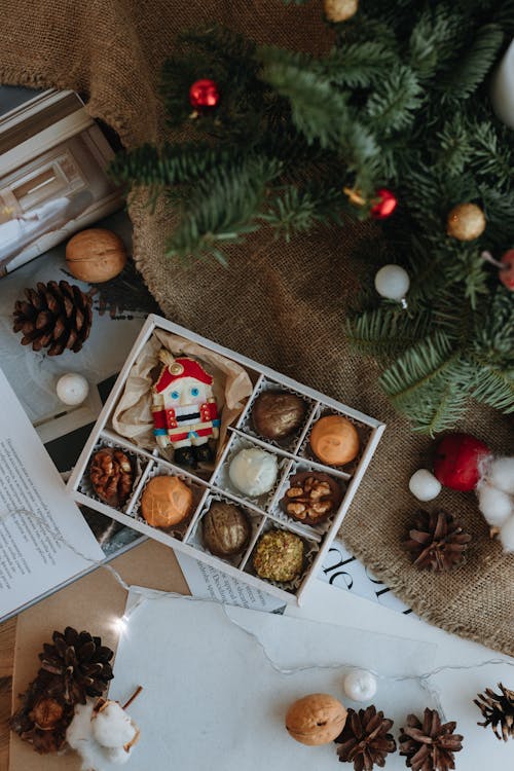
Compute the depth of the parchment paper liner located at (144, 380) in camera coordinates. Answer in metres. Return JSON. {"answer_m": 0.691}
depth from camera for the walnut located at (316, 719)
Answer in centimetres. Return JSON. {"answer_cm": 68.8}
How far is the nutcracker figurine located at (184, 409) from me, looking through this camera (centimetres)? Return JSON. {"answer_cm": 67.8}
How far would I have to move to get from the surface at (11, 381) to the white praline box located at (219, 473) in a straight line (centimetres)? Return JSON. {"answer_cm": 16.1}
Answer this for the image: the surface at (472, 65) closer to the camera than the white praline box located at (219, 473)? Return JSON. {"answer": true}
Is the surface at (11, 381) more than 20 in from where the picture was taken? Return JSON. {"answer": true}
